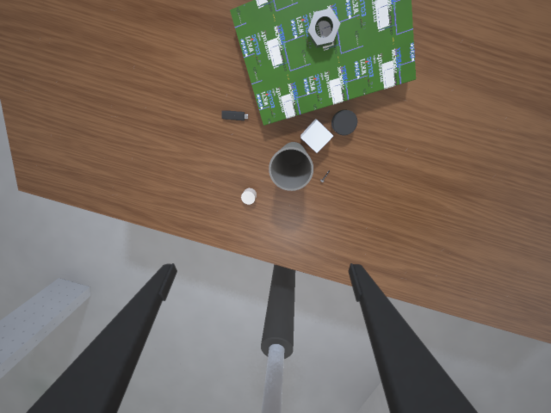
Measured only along the gripper's pointing direction, how far away from the fingertips is the cylinder at (344, 122)?
A. 20.3 centimeters B. 32.5 centimeters
B. 32.5 centimeters
Check whether the end effector's approach axis comes within 4 centimeters of the plug at (233, 115).
A. Yes B. No
B. No
Sideways adjustment for the cylinder at (344, 122)?
A. left 11.9 centimeters B. right 11.9 centimeters
B. right 11.9 centimeters
Is the target, the cap at (249, 196), left or right of where the fingers are?
A. right B. left
B. left
